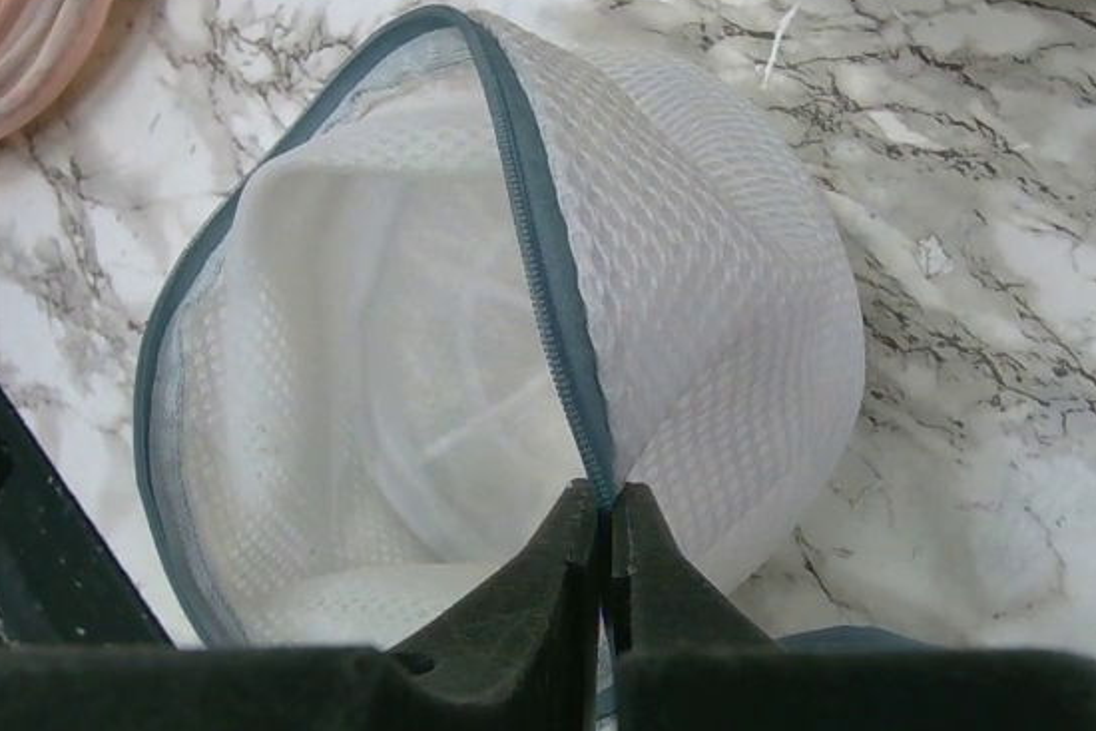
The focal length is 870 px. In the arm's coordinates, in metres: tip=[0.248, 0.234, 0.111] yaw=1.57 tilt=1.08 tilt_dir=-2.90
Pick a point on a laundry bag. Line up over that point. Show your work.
Laundry bag: pixel (602, 353)
Where the gripper would land: (769, 505)
Error right in the picture ~ 0.008 m, ignoring height (the point only appears left of the landing spot because of the viewpoint)
Error up in the picture ~ 0.022 m
Picture right, in the arm's axes = (cos(yaw), sin(yaw)) = (cos(1.57), sin(1.57)) = (0.001, 1.000)
Picture up, in the arm's axes = (-sin(yaw), cos(yaw)) = (-1.000, 0.001)
Move = error right * picture right + error up * picture up = 0.008 * (0.001, 1.000) + 0.022 * (-1.000, 0.001) = (-0.022, 0.008) m
Target = tip + move = (0.248, 0.234) + (-0.022, 0.008) = (0.226, 0.242) m
Length of the move = sqrt((-0.022)**2 + 0.008**2) = 0.023 m
Lined up before moving (within 0.02 m)? 0.023 >= 0.02, so no
